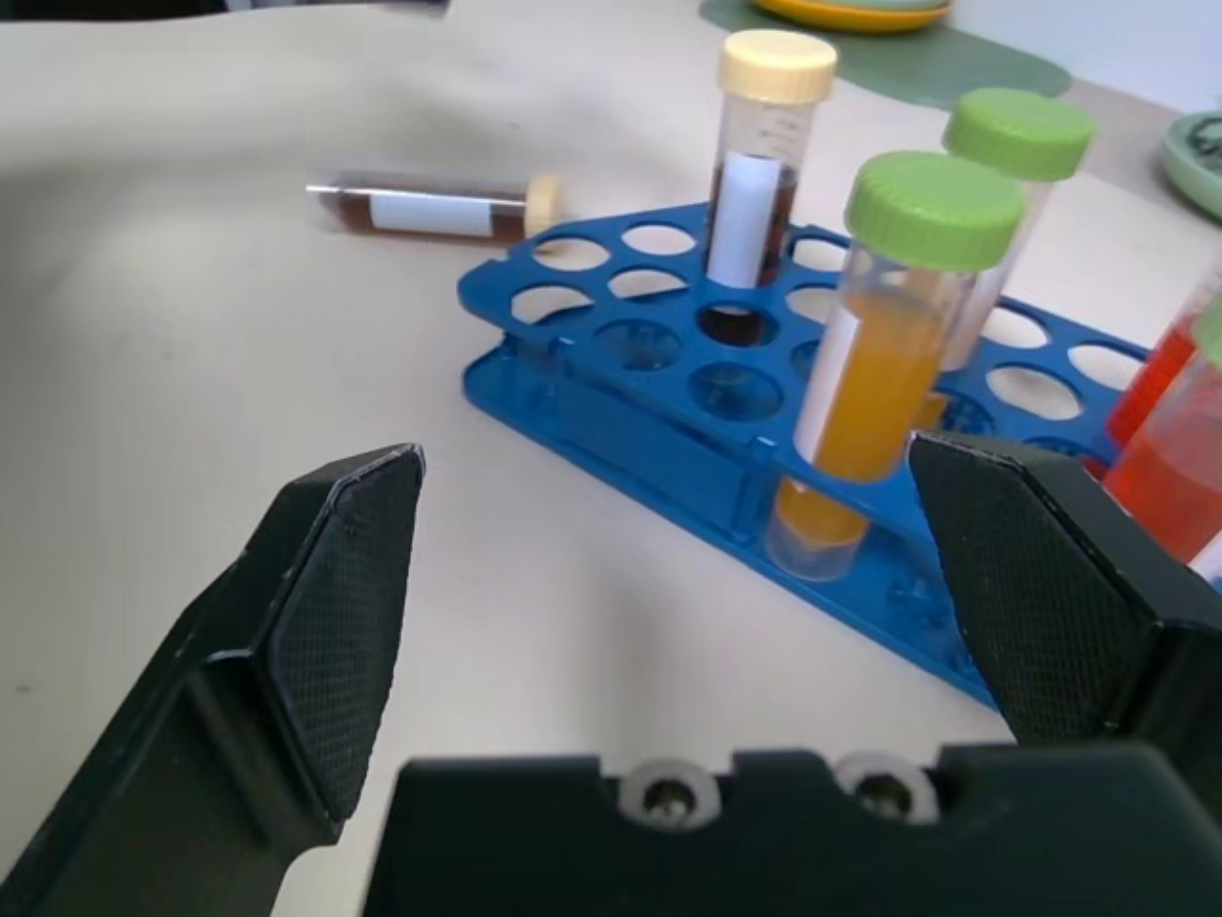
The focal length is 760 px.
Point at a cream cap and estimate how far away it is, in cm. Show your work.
Position in the image: (770, 65)
Edges: (722, 59), (834, 75)
Apparent size = √((834 - 722)² + (75 - 59)²) = 113 px
True size ≈ 3.2 cm
Depth = focal length · true size / apparent size = 760 · 3.2 / 113 = 21.5 cm
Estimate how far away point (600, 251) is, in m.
0.33
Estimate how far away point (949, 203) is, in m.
0.14
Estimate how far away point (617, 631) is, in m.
0.20
